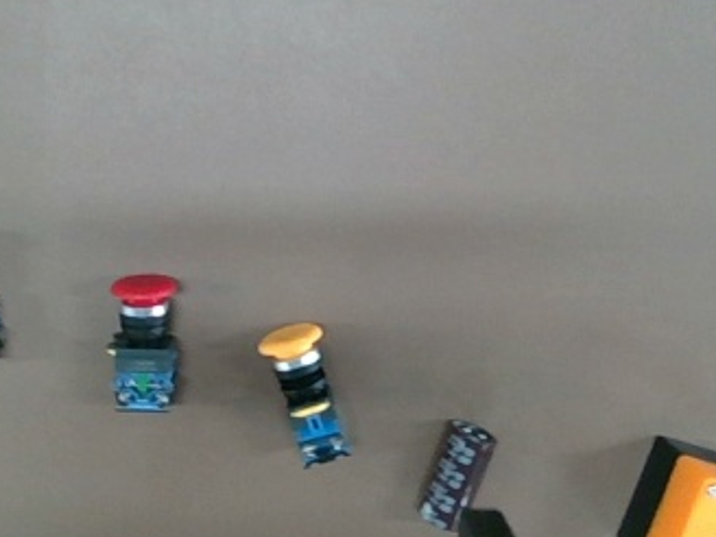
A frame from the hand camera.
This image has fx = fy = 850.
[INFO] camera range to point (568, 319): 21.3 in
[INFO] point (616, 256) camera range: 21.1 in
[INFO] point (156, 332) camera depth: 19.3 in
[INFO] depth of point (225, 389): 20.8 in
[INFO] point (191, 258) range from camera: 20.0 in
[INFO] point (614, 300) depth (from camera): 21.3 in
[INFO] 3D dist point (191, 258) to point (614, 300): 10.3 in
